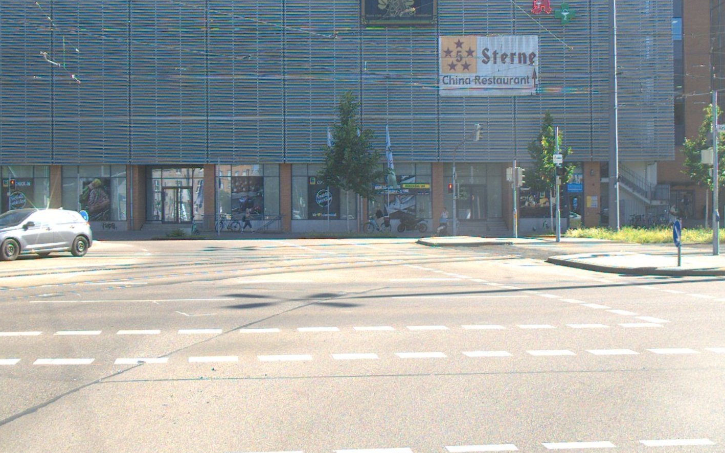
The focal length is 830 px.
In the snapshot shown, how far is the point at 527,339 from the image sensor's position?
9332mm

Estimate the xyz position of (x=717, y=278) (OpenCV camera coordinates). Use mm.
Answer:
(7089, 995, 16608)

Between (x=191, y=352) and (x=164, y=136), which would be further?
(x=164, y=136)

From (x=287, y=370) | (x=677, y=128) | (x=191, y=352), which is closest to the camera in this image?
(x=287, y=370)

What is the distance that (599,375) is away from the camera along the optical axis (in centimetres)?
744

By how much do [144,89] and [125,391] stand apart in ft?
175

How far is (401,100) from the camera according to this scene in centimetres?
5766

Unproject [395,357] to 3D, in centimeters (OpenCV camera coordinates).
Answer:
(33, 123, 822)

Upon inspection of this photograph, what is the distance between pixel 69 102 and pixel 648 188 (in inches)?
1660

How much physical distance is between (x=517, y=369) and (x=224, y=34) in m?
52.5

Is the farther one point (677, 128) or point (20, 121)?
point (677, 128)

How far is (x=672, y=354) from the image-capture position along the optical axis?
854cm

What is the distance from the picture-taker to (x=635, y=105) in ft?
194

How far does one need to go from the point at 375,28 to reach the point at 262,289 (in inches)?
1783

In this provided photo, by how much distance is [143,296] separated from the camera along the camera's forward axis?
13.1 metres

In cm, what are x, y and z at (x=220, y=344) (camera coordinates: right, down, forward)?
(-151, 120, 880)

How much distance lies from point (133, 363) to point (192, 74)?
2022 inches

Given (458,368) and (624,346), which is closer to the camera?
(458,368)

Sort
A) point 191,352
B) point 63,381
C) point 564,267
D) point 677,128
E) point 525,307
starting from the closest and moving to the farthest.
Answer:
point 63,381, point 191,352, point 525,307, point 564,267, point 677,128

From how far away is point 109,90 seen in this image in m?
57.1

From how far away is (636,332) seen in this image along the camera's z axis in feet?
32.7

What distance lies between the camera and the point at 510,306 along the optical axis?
40.1ft

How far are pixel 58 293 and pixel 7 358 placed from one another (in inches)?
232
